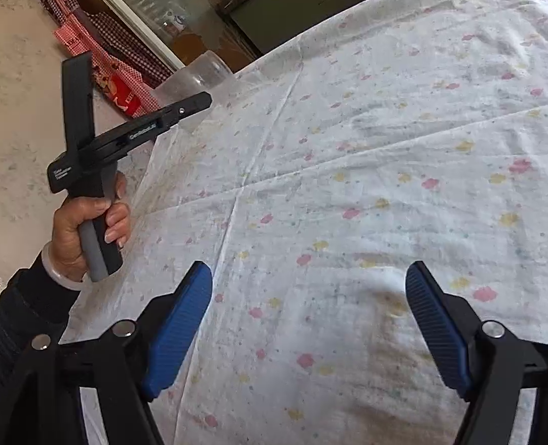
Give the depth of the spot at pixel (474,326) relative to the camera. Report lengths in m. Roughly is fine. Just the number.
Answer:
0.07
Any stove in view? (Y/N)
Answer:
N
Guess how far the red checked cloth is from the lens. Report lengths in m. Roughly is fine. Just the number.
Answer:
0.94
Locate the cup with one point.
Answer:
(195,79)
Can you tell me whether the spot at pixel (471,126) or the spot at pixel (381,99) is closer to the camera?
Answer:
spot at pixel (471,126)
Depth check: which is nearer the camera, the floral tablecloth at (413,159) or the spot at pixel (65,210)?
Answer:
floral tablecloth at (413,159)
